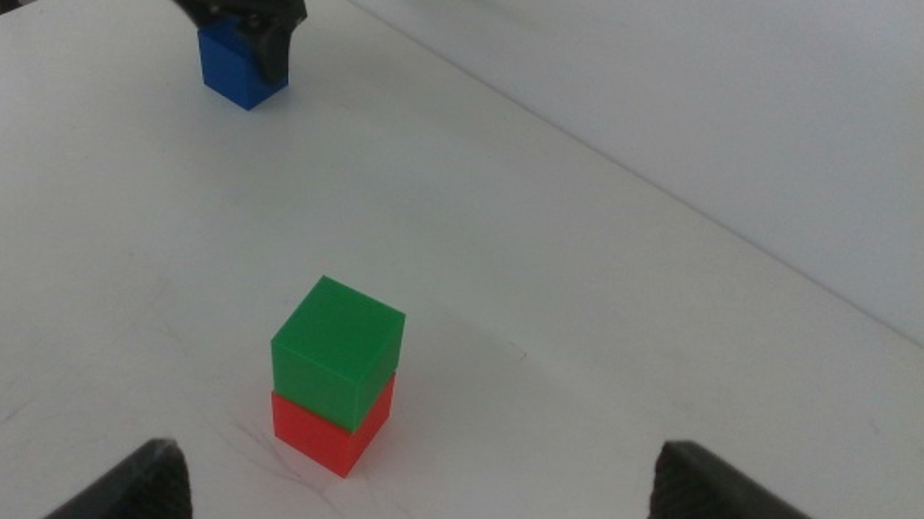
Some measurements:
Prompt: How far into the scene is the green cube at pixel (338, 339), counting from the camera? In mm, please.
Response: ~382 mm

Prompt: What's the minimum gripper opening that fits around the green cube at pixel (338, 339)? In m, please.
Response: ~0.064 m

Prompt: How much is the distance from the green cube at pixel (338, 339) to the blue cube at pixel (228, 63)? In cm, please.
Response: ~31.7 cm

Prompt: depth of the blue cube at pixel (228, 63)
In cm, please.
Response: ~60.4 cm

